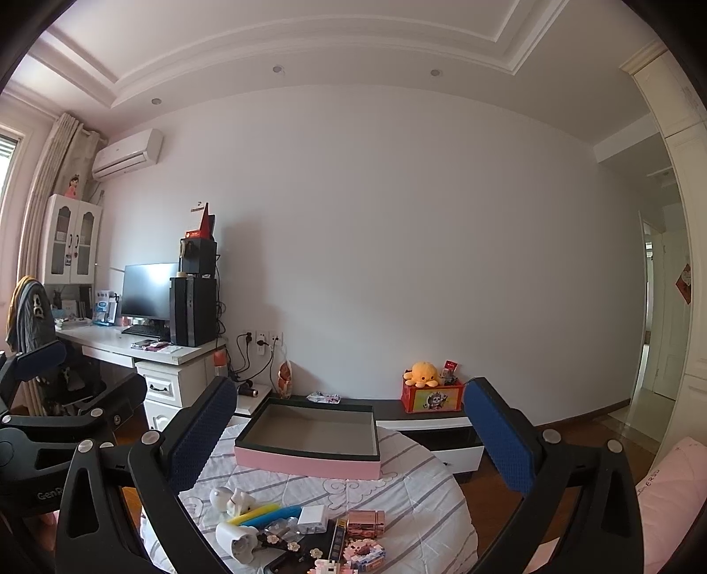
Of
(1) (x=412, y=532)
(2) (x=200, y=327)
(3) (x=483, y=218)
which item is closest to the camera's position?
(1) (x=412, y=532)

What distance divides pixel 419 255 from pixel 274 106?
149.1cm

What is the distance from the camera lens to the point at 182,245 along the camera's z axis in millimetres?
1261

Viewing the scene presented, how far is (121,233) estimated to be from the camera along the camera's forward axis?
5.198 ft

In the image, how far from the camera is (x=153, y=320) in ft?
4.866

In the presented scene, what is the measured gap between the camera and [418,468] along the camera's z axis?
1.516 feet

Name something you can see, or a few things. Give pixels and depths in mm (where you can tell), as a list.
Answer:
- pink bed [672, 490]
- white cube [313, 515]: 306 mm
- pink box [309, 459]: 435 mm
- doorway [663, 318]
- white figurine [232, 499]: 297 mm
- low cabinet [424, 420]: 1292 mm

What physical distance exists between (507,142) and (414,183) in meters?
0.915

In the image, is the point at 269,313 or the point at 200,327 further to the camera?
the point at 269,313

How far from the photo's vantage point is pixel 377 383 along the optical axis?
158.2 cm

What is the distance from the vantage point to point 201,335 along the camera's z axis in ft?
4.343

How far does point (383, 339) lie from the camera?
5.166 ft

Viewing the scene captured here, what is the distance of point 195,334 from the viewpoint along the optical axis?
125.7 cm

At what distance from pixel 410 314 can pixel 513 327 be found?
0.733 m

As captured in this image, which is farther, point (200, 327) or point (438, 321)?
point (438, 321)

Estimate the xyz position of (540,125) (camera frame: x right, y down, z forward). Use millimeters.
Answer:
(1642, -1521, 1514)

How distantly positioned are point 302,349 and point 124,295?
133.9cm

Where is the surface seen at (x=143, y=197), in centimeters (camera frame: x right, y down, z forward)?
(-160.4, -83.0, 157.5)
